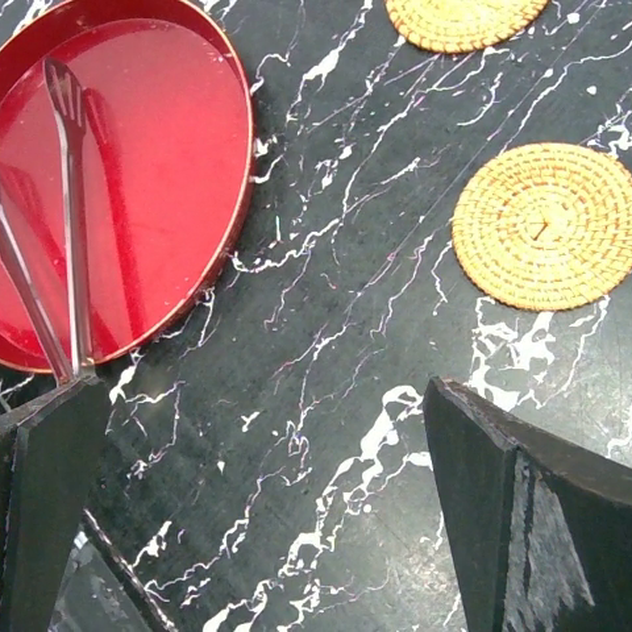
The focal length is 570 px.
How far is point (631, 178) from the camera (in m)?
0.304
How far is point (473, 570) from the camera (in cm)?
11.2
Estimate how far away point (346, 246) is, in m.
0.362
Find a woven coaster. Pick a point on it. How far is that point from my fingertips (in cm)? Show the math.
Where the fingertips would meet: pixel (261, 389), depth ≈ 14.9 cm
Woven coaster: pixel (548, 213), depth ≈ 31.6 cm
Ahead = object depth − fingertip depth = 31.6 − 14.9 = 16.7 cm
Right of the fingertips ≈ 15.0 cm
Down from the fingertips ≈ -7.8 cm
Total distance = √(ahead² + right² + down²) = √(16.7² + 15.0² + (-7.8)²) = 23.8 cm
